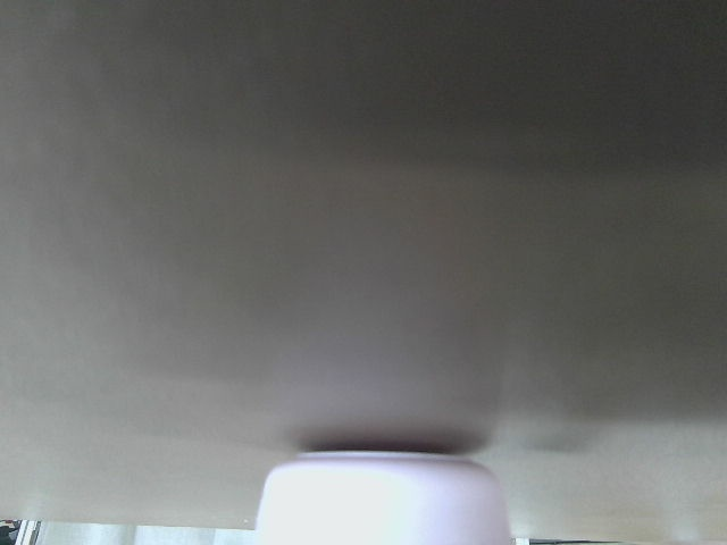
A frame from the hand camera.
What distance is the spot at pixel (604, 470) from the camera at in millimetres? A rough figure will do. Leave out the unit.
146
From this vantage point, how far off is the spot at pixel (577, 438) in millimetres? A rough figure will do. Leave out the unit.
106
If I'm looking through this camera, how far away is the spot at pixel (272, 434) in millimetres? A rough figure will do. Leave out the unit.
111
